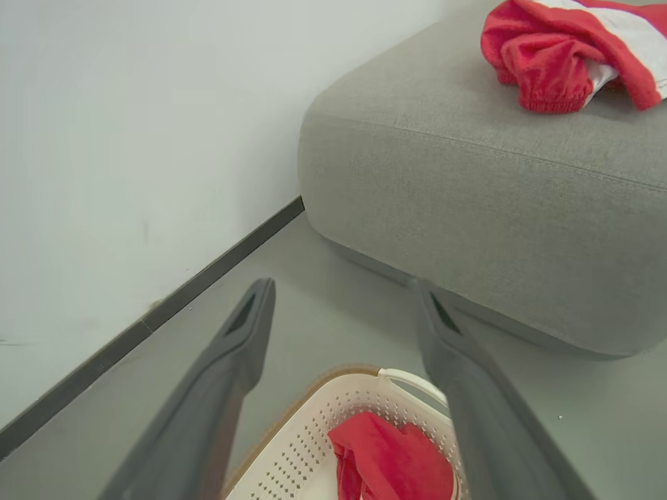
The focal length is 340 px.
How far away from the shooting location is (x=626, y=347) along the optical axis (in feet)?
1.288

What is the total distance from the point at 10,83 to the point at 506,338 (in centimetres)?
83.0

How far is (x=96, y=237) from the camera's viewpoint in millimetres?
578

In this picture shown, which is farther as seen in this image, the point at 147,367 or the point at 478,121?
the point at 147,367

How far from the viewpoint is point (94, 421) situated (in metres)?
0.590

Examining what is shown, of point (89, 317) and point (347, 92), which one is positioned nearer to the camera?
point (347, 92)

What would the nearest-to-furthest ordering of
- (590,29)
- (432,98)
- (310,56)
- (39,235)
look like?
(590,29) < (432,98) < (39,235) < (310,56)

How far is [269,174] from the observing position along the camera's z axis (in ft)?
2.639

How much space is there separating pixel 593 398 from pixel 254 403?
54.8 centimetres

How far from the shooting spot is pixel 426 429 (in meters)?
0.400

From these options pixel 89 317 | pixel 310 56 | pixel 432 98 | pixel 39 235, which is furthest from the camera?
pixel 310 56

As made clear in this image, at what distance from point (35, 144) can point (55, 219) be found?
0.112 m

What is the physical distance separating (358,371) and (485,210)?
0.250 metres

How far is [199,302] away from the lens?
2.490 ft

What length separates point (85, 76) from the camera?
0.490m

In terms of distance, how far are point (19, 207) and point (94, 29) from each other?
0.894 ft

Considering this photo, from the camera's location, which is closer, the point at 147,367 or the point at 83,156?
the point at 83,156

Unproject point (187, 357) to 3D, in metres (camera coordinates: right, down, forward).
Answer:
(-0.284, 0.210, 0.657)

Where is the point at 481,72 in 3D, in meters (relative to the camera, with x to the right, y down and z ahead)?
(0.197, -0.237, 0.443)

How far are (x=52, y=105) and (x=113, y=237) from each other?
0.218m

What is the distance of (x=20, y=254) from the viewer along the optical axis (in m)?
0.505

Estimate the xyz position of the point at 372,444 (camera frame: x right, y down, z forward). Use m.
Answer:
(0.048, 0.237, 0.395)

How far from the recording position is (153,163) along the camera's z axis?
60.4 cm
